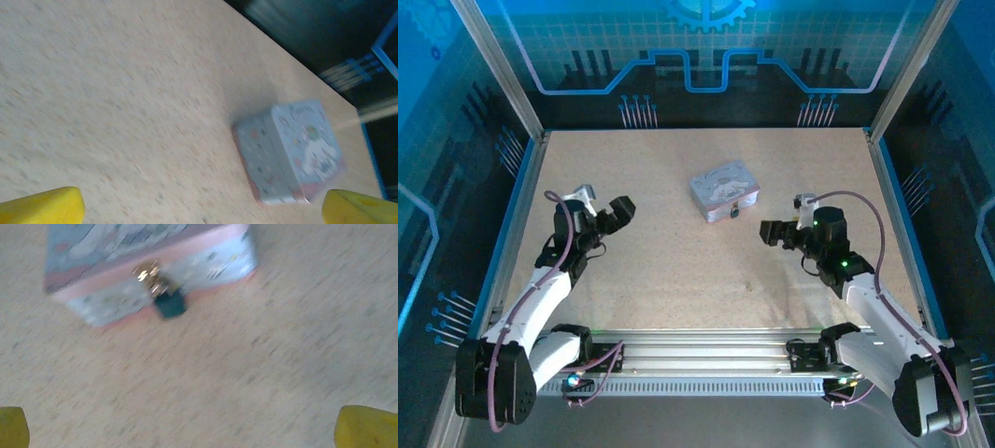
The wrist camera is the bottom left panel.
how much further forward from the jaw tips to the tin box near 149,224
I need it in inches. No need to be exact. roughly 8 in
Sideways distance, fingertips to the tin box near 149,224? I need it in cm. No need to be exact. left: 2 cm
